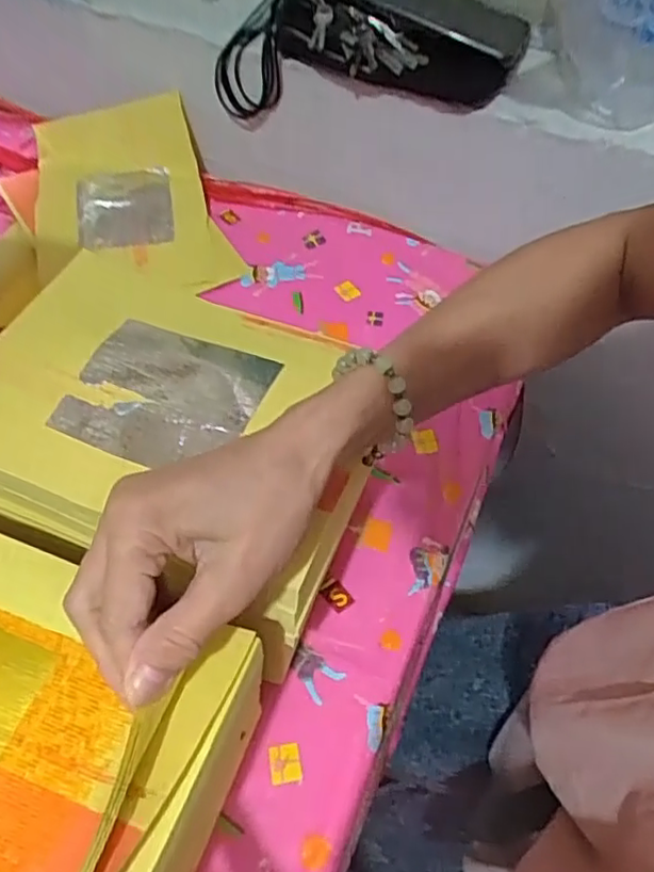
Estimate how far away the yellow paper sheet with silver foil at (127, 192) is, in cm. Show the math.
Edge pixels: (37, 266), (245, 266)
Real size: about 19.8 cm
Size in pixels = 245 - 37 = 208 px
Focal length: about 670 px
Depth = focal length * real size / size in pixels = 670 * 19.8 / 208 = 63.8 cm
